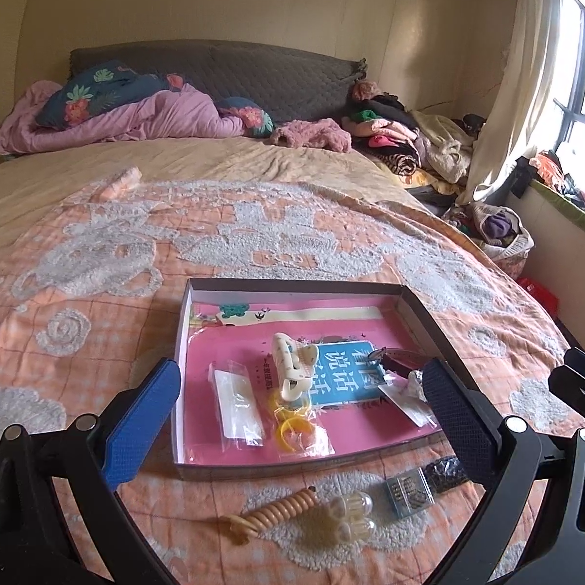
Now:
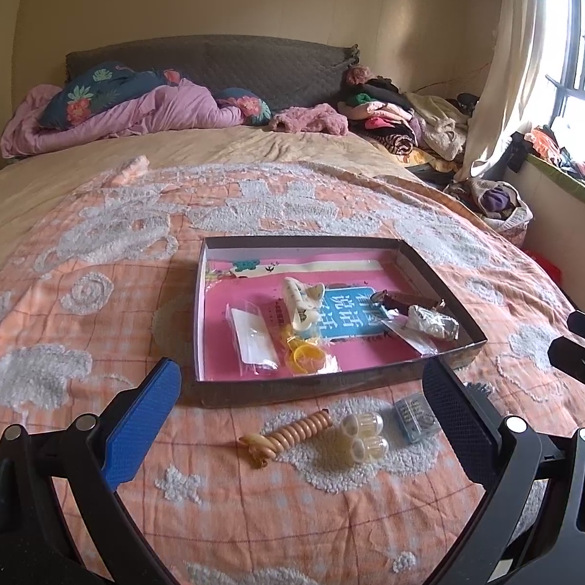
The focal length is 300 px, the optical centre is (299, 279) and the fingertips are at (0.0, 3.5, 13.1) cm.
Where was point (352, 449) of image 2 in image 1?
[338, 531]
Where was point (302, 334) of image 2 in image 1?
[291, 404]
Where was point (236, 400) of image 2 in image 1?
[217, 474]
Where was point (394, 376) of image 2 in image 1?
[388, 451]
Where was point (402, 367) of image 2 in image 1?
[397, 446]
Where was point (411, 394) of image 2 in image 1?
[405, 471]
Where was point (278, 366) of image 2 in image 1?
[264, 440]
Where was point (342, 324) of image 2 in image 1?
[336, 388]
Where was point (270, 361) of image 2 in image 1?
[255, 434]
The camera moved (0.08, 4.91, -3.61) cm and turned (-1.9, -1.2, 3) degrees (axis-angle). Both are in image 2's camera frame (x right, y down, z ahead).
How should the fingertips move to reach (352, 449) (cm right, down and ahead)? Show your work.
In image 1: (338, 531)
Lens distortion: too large to triangulate
Estimated depth ≈ 20.4 cm
Right of the camera ≈ 4.2 cm
Down from the camera ≈ 13.2 cm
Offset = (right, down, depth) − fingertips = (4.2, 13.2, 20.4) − (0.0, 3.5, 13.1) = (4.2, 9.7, 7.3) cm
Would the fingertips close on that exact spot? no
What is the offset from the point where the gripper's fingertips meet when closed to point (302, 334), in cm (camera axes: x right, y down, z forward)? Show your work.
In image 1: (291, 404)
Lens distortion: too large to triangulate
Estimated depth ≈ 29.7 cm
Right of the camera = (x − centre x) × depth ÷ focal length = (302 − 299) × 29.7 ÷ 300 = 0.3 cm
Down from the camera = (y − centre y) × depth ÷ focal length = (334 − 279) × 29.7 ÷ 300 = 5.4 cm
Offset = (right, down, depth) − fingertips = (0.3, 5.4, 29.7) − (0.0, 3.5, 13.1) = (0.3, 1.9, 16.6) cm
Would the fingertips close on that exact spot? no
